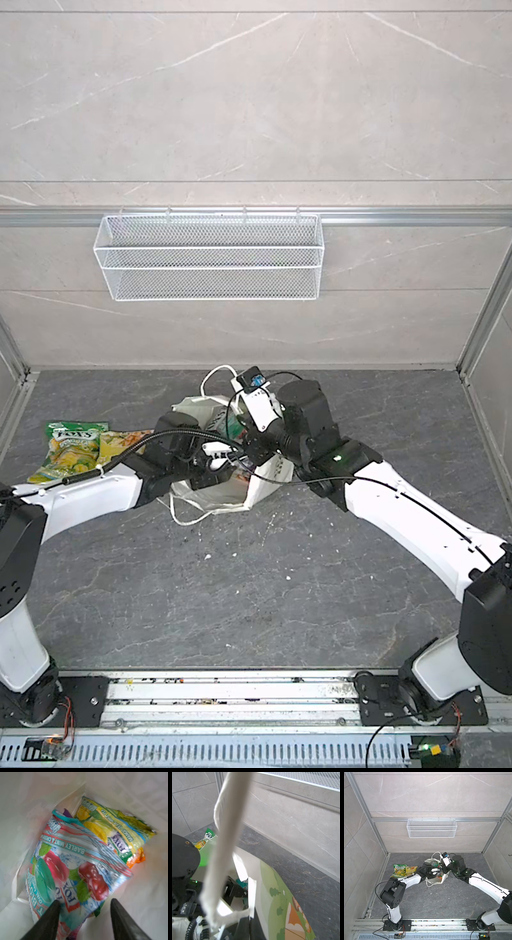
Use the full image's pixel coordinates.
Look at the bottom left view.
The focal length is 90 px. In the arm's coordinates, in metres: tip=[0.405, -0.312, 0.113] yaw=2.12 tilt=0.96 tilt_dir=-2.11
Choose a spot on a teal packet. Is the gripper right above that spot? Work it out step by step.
Teal packet: pixel (74, 862)
Where the gripper would land: (84, 905)
Offset right in the picture ~ -0.001 m
Offset up in the picture ~ 0.039 m
Picture right, in the arm's axes = (cos(yaw), sin(yaw)) = (cos(2.12), sin(2.12)) = (-0.522, 0.853)
Picture up, in the arm's axes = (-sin(yaw), cos(yaw)) = (-0.853, -0.522)
Move = offset right * picture right + offset up * picture up = -0.001 * (-0.522, 0.853) + 0.039 * (-0.853, -0.522) = (-0.033, -0.021) m
Target = tip + move = (0.405, -0.312) + (-0.033, -0.021) = (0.372, -0.333) m
Length of the move = sqrt((-0.033)**2 + (-0.021)**2) = 0.039 m
Lined up (within 0.02 m)? 0.039 >= 0.02, so no
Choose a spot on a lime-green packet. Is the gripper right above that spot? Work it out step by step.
Lime-green packet: pixel (117, 830)
Where the gripper would land: (84, 905)
Offset right in the picture ~ 0.037 m
Offset up in the picture ~ 0.083 m
Picture right, in the arm's axes = (cos(yaw), sin(yaw)) = (cos(2.12), sin(2.12)) = (-0.522, 0.853)
Picture up, in the arm's axes = (-sin(yaw), cos(yaw)) = (-0.853, -0.522)
Move = offset right * picture right + offset up * picture up = 0.037 * (-0.522, 0.853) + 0.083 * (-0.853, -0.522) = (-0.090, -0.012) m
Target = tip + move = (0.405, -0.312) + (-0.090, -0.012) = (0.315, -0.324) m
Length of the move = sqrt((-0.090)**2 + (-0.012)**2) = 0.091 m
Lined up (within 0.02 m)? 0.091 >= 0.02, so no
